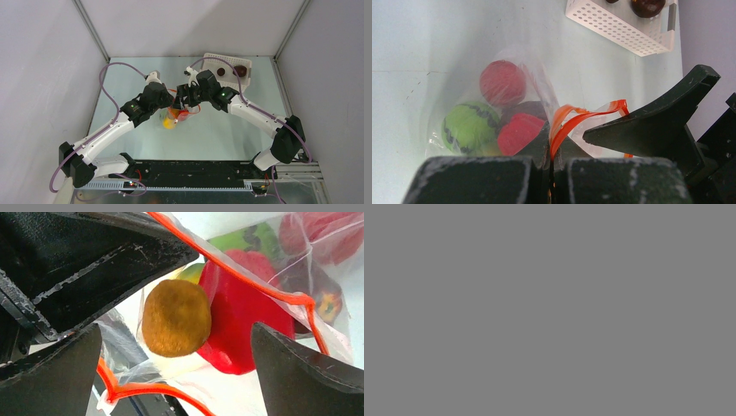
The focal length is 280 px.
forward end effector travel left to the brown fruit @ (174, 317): 1.7 cm.
